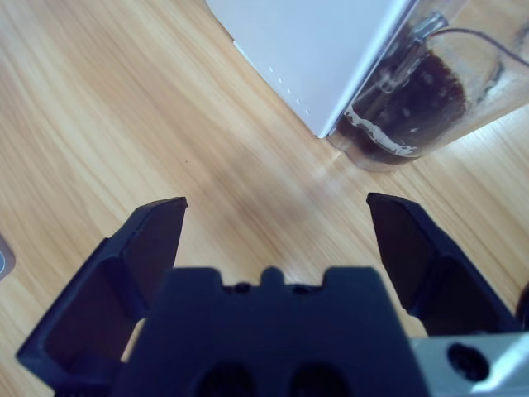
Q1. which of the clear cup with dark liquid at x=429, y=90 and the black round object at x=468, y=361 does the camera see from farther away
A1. The clear cup with dark liquid

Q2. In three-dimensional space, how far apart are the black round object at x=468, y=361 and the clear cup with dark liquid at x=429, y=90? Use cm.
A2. 11.8 centimetres

